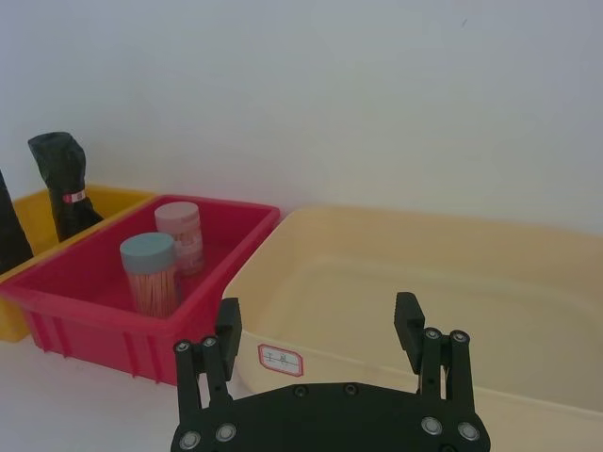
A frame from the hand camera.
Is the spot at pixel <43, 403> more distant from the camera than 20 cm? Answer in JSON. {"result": true}
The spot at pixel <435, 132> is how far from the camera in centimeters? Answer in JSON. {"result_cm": 39.7}
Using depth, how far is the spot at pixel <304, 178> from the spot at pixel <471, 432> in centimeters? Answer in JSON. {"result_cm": 38.1}
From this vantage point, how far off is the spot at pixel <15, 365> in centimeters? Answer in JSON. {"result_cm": 32.4}
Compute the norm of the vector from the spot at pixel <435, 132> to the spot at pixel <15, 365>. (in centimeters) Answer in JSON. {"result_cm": 46.2}
